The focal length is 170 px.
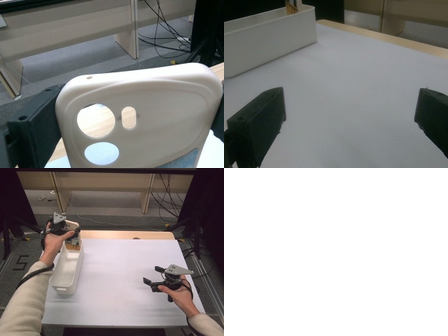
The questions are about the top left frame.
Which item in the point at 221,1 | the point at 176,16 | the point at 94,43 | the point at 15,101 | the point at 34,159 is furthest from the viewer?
the point at 94,43

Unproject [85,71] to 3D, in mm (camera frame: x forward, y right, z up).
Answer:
(1734, -270, 123)

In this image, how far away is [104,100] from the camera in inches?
3.02

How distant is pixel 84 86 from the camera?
75 millimetres

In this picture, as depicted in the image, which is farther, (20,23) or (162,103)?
(20,23)

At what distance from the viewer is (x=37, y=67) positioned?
6.376ft

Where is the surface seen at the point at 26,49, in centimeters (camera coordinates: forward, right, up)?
(139.0, -68.8, 27.9)

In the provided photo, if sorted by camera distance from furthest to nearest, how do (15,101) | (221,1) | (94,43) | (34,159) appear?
(94,43) > (15,101) > (221,1) > (34,159)

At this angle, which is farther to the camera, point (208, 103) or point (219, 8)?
point (219, 8)

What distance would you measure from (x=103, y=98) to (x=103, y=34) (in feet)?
4.993

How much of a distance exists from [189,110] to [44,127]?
0.220 feet

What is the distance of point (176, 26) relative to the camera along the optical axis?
7.433ft

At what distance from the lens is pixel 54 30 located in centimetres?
137.0

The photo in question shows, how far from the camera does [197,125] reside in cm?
8.5

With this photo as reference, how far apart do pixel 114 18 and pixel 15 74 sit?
1.094 m

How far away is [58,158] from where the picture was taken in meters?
0.317

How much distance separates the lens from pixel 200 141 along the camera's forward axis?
90 millimetres

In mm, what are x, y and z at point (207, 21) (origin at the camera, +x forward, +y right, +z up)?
(1224, 724, 476)

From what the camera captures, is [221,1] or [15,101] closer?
[221,1]

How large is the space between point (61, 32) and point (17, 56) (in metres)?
0.400

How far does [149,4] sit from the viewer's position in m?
1.470

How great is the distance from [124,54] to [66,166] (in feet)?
5.499
